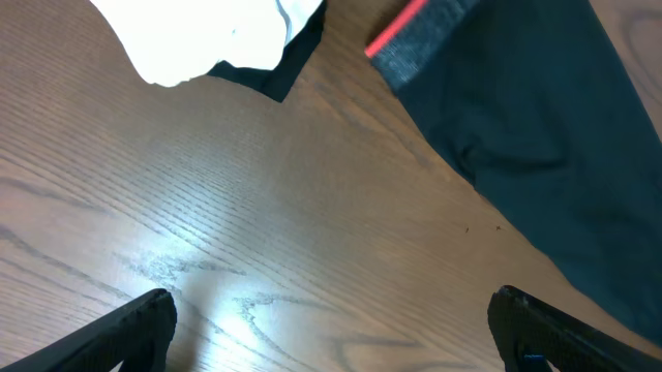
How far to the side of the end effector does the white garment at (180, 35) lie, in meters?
left by 0.115

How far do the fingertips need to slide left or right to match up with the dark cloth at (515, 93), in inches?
right by 7.5

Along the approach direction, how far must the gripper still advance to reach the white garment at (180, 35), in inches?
7.9

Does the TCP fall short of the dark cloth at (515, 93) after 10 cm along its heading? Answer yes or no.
yes

